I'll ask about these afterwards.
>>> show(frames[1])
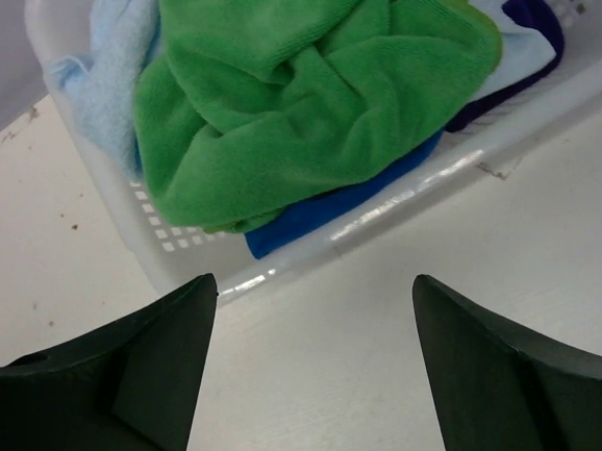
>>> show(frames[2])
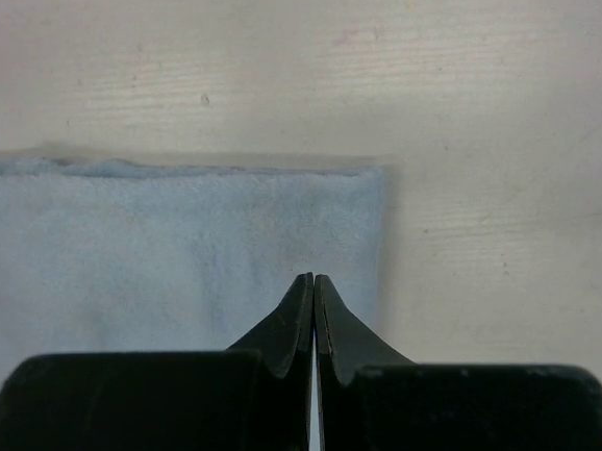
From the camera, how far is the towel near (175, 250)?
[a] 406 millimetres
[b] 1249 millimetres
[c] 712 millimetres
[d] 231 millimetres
[d]
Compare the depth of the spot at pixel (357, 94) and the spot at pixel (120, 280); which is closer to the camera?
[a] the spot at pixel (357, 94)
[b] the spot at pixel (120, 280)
[a]
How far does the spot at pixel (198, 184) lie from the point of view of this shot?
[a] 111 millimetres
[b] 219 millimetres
[b]
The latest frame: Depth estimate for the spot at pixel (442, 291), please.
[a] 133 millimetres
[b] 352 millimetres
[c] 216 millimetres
[c]
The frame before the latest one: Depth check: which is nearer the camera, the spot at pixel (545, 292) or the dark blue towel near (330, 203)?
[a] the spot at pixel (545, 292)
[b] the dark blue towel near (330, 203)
[b]
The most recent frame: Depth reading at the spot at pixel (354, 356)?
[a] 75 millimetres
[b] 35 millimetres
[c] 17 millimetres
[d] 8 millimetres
[a]
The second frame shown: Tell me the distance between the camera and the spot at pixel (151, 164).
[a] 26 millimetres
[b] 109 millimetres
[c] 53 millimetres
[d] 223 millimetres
[d]
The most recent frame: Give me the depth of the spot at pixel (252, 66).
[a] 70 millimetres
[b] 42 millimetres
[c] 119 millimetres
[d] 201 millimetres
[d]
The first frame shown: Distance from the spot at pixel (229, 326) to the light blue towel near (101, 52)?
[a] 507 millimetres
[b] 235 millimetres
[b]
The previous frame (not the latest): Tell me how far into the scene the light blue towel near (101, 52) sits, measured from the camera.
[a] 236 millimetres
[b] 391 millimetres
[a]
